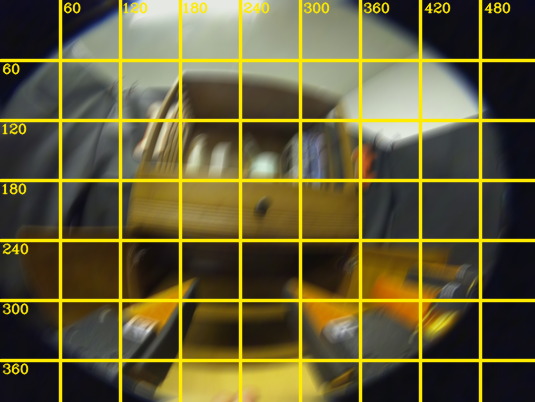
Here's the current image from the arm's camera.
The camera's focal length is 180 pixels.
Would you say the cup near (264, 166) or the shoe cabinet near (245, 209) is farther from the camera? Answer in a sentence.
I'd go with the cup.
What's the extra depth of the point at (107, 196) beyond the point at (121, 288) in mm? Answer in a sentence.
I'd say 341 mm.
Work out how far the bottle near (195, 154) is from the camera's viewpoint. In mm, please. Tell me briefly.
Roughly 565 mm from the viewpoint.
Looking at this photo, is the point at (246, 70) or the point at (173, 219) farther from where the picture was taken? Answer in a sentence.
My answer is the point at (246, 70).
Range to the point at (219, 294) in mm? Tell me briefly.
Roughly 446 mm.
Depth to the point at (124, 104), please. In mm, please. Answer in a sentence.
That's 591 mm.
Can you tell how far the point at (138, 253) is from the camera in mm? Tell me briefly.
293 mm, roughly.
